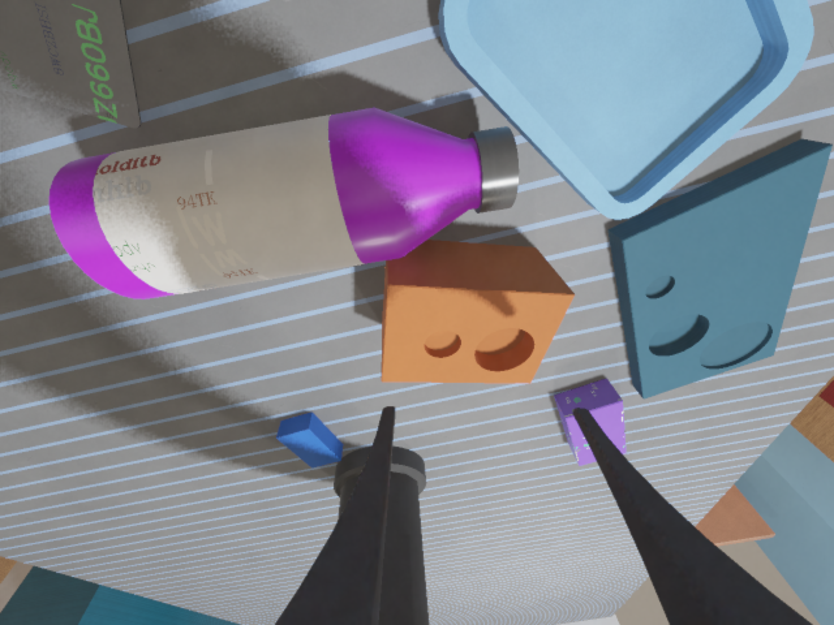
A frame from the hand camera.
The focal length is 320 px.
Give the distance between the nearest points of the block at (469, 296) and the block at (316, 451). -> about 11 centimeters
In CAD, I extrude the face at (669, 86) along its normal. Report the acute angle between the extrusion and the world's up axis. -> about 0°
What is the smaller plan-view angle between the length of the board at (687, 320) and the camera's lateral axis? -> about 62°
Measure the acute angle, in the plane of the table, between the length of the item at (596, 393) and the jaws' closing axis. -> about 66°
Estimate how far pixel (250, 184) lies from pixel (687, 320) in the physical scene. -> about 27 centimeters
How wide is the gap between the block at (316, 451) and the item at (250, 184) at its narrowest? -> about 14 centimeters
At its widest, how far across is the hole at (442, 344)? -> about 2 centimeters
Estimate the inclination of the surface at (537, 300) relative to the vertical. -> about 88°
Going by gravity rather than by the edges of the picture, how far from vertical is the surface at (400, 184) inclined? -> about 59°
